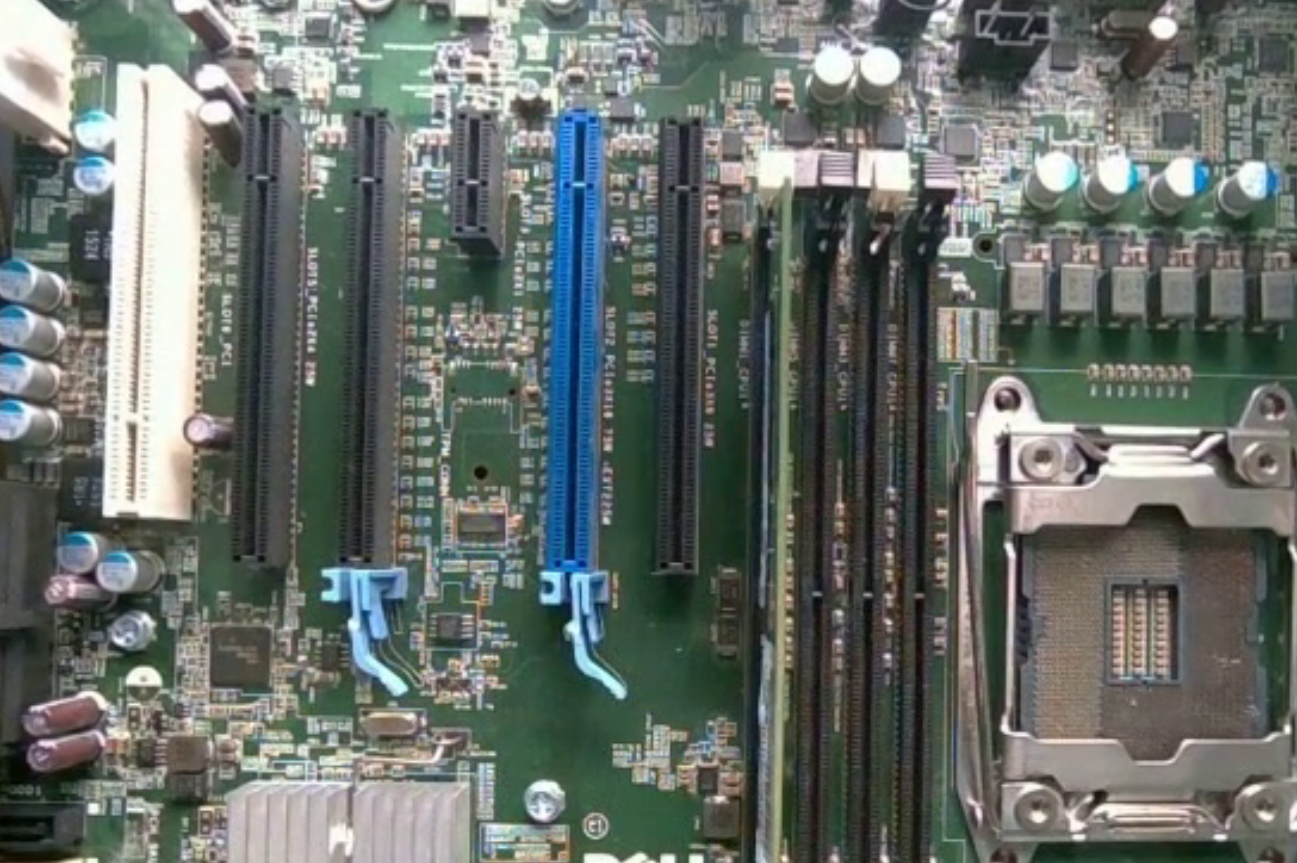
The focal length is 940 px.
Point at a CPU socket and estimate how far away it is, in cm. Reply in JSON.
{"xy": [1147, 621], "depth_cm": 19.2}
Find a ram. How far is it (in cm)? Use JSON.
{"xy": [761, 559], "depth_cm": 19.0}
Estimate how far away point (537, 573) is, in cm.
19.0
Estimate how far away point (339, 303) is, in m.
0.19
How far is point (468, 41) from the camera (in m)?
0.19
